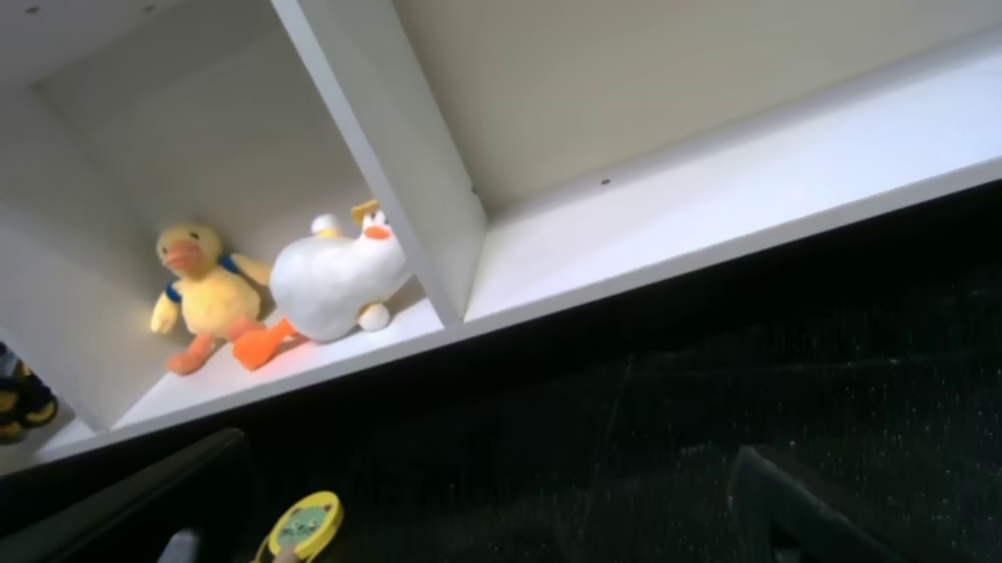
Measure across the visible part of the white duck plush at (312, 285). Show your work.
Actual size ≈ 7.5 cm
Edges: (299, 241), (330, 339)
Size in the image = √((330 − 299)² + (339 − 241)²) = 103 px
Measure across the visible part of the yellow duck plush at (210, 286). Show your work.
Actual size ≈ 11.9 cm
Edges: (205, 360), (215, 231)
Size in the image = √((215 − 205)² + (360 − 231)²) = 129 px
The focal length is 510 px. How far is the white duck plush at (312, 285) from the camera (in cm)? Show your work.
Depth = focal length × actual size / size in the image = 510 × 7.5 / 103 = 37.1 cm
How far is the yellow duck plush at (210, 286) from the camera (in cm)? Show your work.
Depth = focal length × actual size / size in the image = 510 × 11.9 / 129 = 47.0 cm
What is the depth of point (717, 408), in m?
0.309
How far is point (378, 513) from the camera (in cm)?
34.6
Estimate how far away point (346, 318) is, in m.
0.371
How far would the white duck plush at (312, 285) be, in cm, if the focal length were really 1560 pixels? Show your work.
Depth = focal length × actual size / size in the image = 1560 × 7.5 / 103 = 113.6 cm
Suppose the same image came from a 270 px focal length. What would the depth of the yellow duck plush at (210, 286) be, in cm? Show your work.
Depth = focal length × actual size / size in the image = 270 × 11.9 / 129 = 24.9 cm
